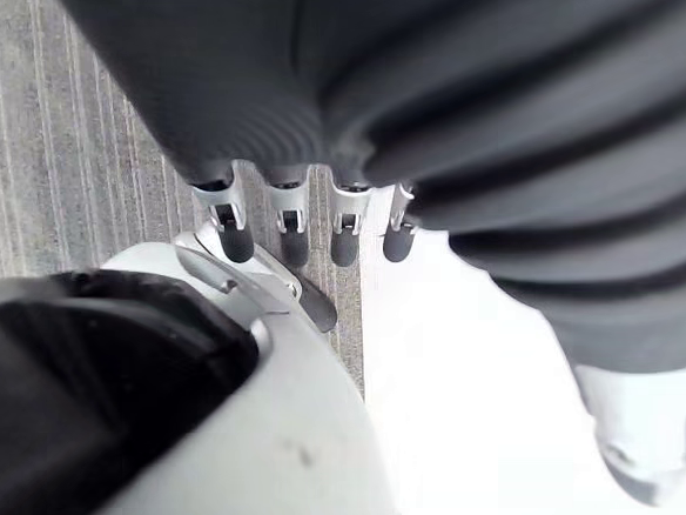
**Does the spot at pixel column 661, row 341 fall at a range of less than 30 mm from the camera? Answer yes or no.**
no

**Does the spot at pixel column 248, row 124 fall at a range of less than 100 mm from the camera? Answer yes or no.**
yes

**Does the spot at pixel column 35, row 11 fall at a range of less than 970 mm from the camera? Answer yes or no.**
yes

